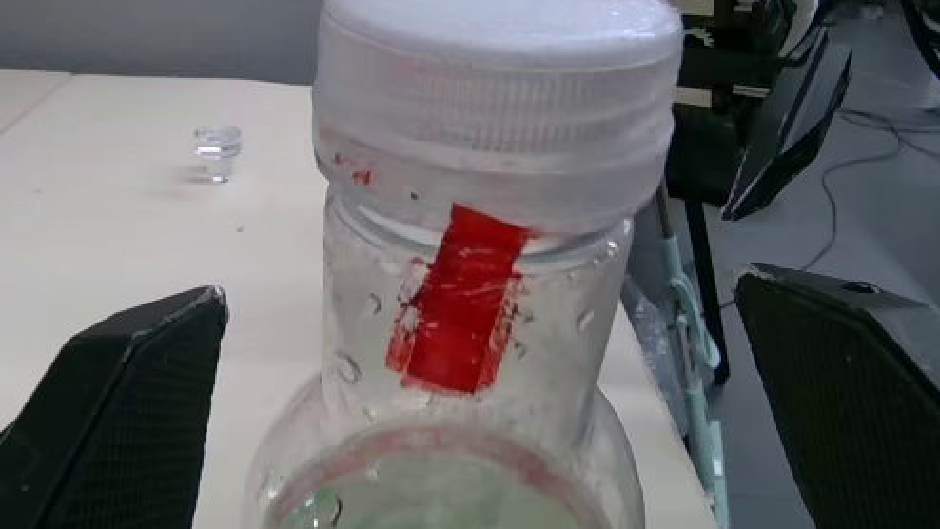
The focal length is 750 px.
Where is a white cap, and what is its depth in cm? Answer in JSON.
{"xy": [493, 88], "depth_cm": 6.2}
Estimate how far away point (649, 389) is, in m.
0.29
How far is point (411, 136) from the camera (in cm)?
6.6
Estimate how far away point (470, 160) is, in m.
0.07
